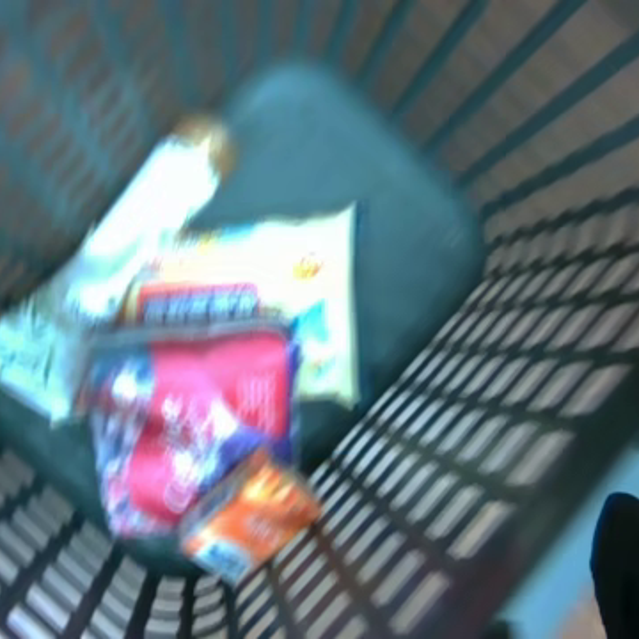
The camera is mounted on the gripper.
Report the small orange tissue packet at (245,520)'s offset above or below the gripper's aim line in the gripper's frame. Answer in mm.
down: 181 millimeters
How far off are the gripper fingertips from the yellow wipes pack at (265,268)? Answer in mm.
297 millimeters
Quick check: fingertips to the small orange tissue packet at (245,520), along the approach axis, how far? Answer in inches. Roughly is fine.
7 inches
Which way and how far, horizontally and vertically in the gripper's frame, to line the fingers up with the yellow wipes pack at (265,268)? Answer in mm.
left: 11 millimeters; down: 65 millimeters
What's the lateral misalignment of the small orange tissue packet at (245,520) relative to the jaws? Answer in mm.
left: 20 millimeters
